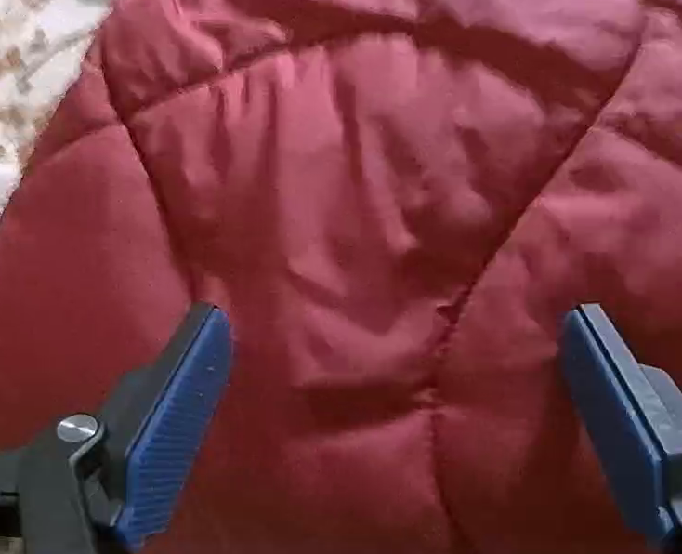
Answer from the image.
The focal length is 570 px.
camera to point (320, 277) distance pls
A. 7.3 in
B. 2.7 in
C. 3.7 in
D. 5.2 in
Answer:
D.
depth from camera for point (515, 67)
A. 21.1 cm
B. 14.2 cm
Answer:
B.
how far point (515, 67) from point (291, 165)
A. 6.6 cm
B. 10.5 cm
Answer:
A.
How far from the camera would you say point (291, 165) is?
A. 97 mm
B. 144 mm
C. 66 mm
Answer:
B.
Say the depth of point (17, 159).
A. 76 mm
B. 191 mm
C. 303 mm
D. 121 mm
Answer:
C.
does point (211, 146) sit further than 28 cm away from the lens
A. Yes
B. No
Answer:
B.
